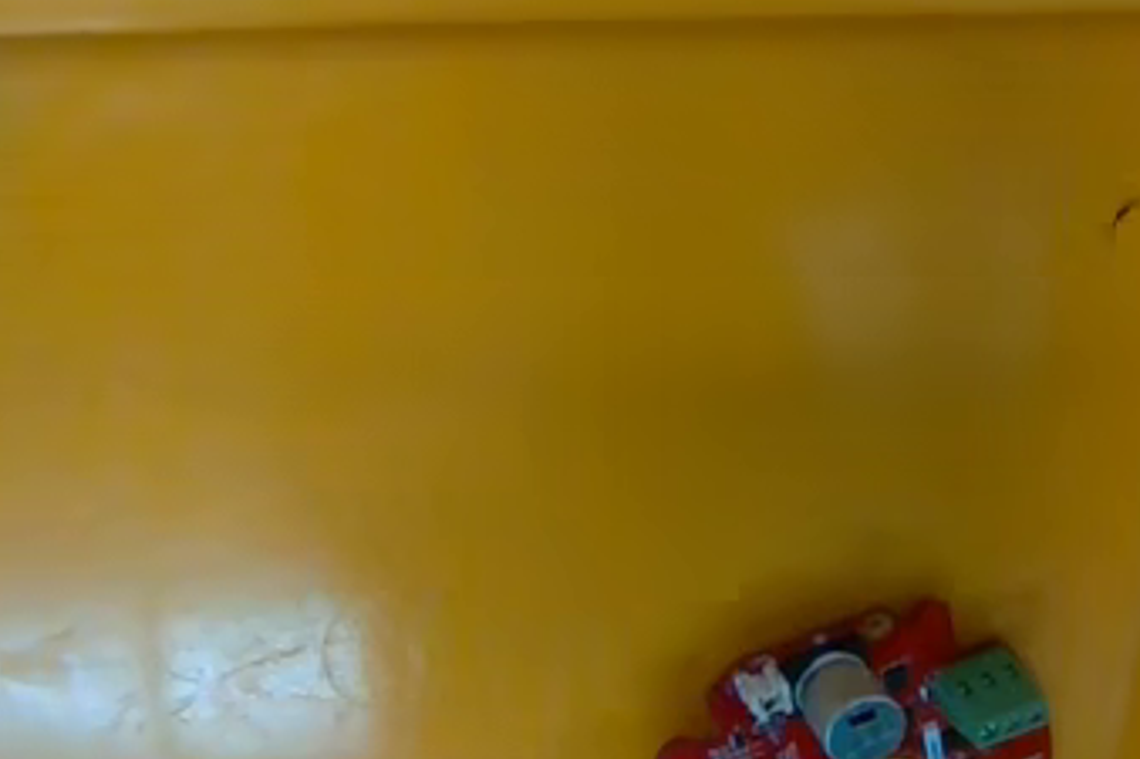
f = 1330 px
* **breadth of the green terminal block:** 18 millimeters
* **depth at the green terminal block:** 257 millimeters
